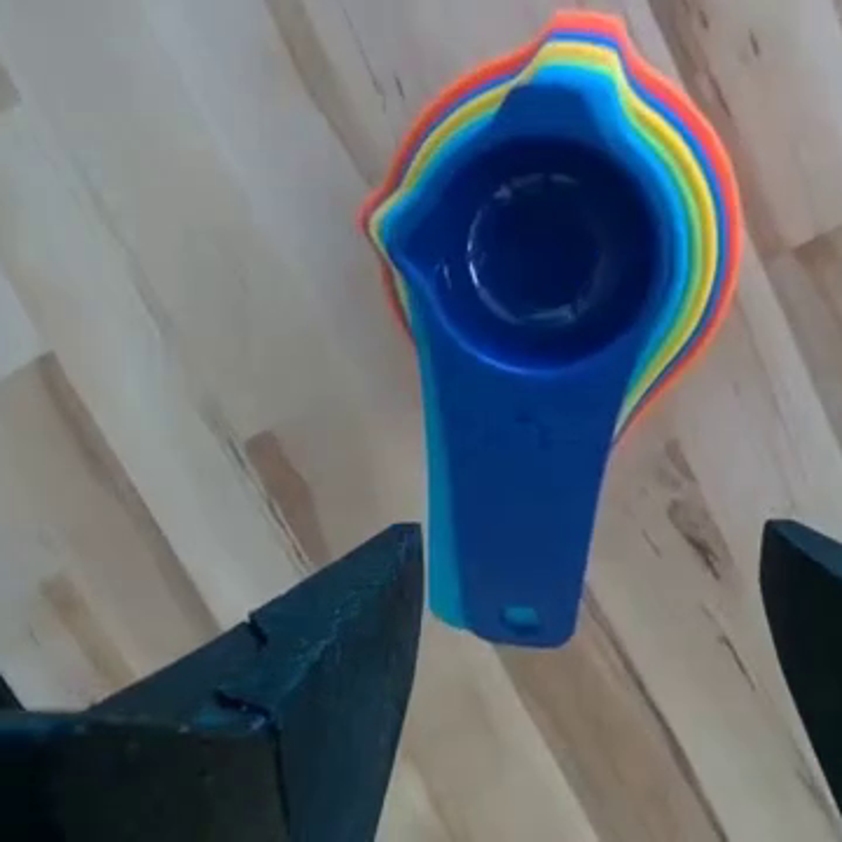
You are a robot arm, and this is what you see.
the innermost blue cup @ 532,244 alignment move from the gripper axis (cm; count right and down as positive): (-1, -3)
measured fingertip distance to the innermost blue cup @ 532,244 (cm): 9
